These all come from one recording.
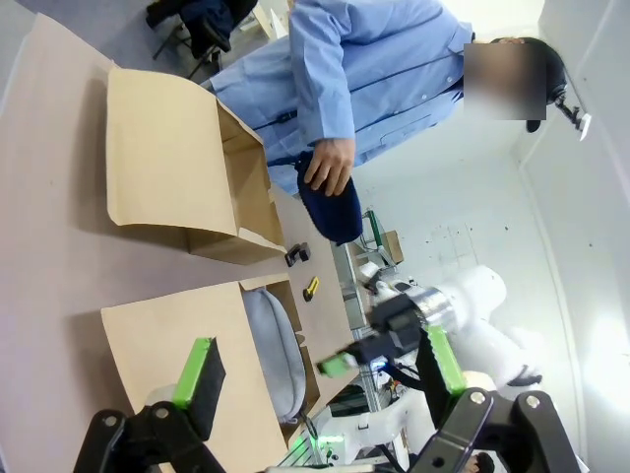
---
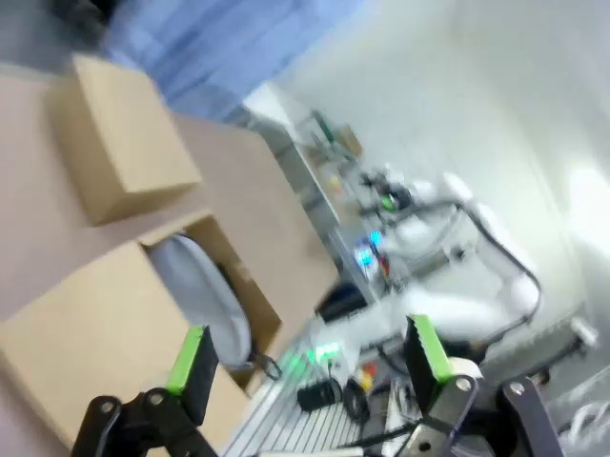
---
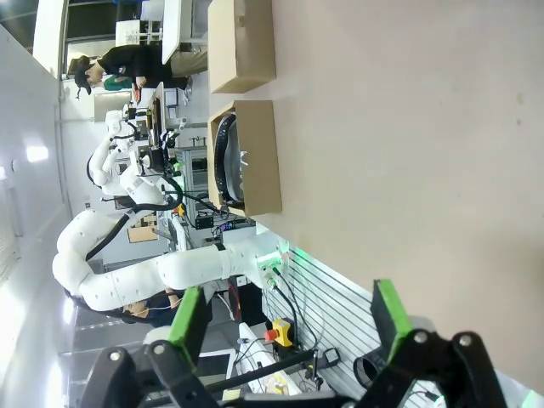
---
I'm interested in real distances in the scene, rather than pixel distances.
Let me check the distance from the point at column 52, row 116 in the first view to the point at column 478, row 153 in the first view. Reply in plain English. The distance from the point at column 52, row 116 in the first view to the point at column 478, row 153 in the first view is 392.8cm.
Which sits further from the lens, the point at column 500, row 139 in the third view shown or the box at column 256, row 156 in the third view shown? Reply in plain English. Of the box at column 256, row 156 in the third view shown and the point at column 500, row 139 in the third view shown, the one with the larger depth is the box at column 256, row 156 in the third view shown.
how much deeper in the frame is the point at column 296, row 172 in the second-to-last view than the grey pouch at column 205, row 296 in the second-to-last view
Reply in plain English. The depth gap between the grey pouch at column 205, row 296 in the second-to-last view and the farther point at column 296, row 172 in the second-to-last view is 166.3cm.
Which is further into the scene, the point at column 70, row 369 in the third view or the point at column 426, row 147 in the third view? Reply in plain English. Between the point at column 70, row 369 in the third view and the point at column 426, row 147 in the third view, the object deeper in the scene is the point at column 70, row 369 in the third view.
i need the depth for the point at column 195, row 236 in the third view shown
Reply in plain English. Looking through the camera, the point at column 195, row 236 in the third view shown is about 266.3cm away.
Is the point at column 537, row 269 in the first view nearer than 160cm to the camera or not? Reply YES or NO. NO
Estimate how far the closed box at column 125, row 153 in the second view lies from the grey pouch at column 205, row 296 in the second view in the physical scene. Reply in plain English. Measured point to point, the grey pouch at column 205, row 296 in the second view and the closed box at column 125, row 153 in the second view are 21.3cm apart.
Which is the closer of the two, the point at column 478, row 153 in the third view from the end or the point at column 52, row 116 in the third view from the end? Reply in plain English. Depth-wise, of the point at column 478, row 153 in the third view from the end and the point at column 52, row 116 in the third view from the end, the nearer is the point at column 52, row 116 in the third view from the end.
